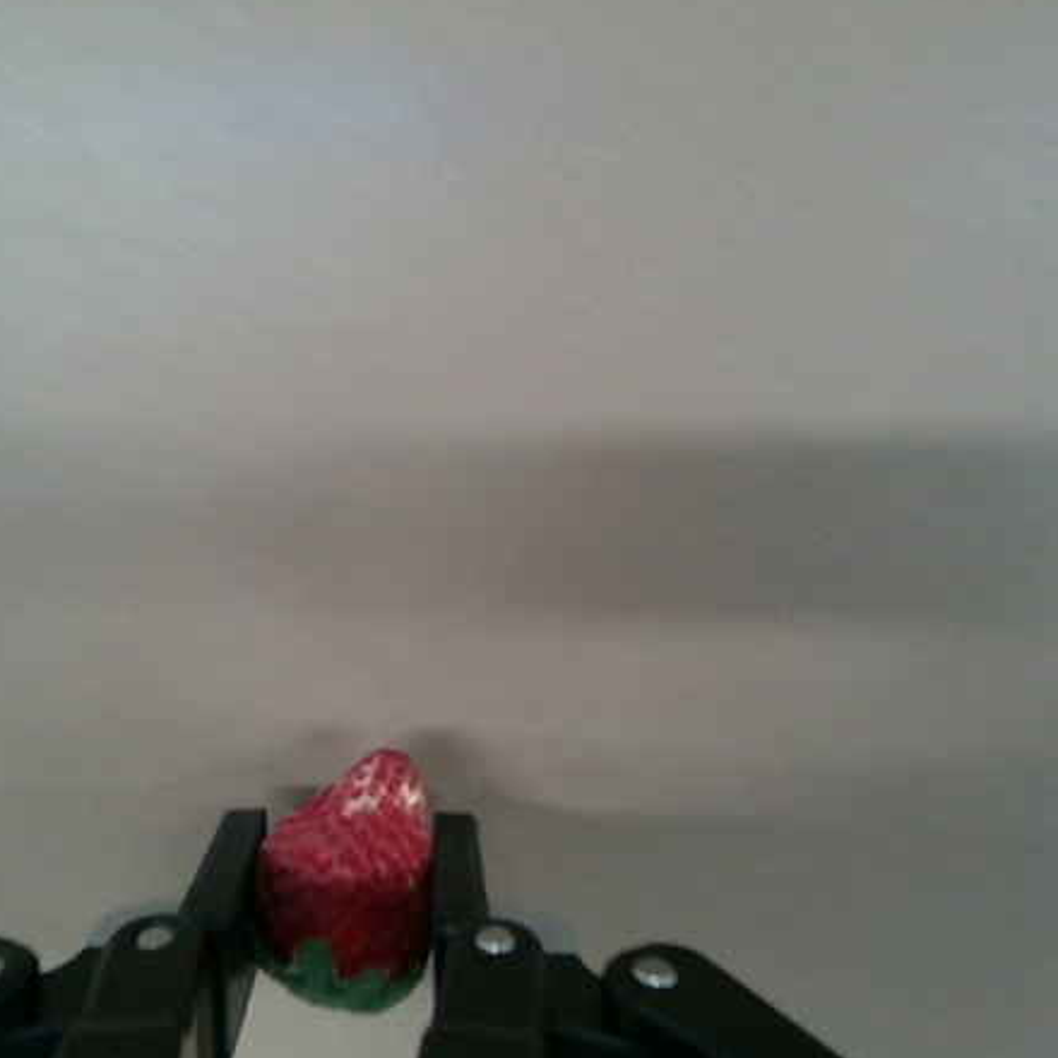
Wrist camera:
Width across the red strawberry, please. [inches] Format: JSON
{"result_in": 1.0}

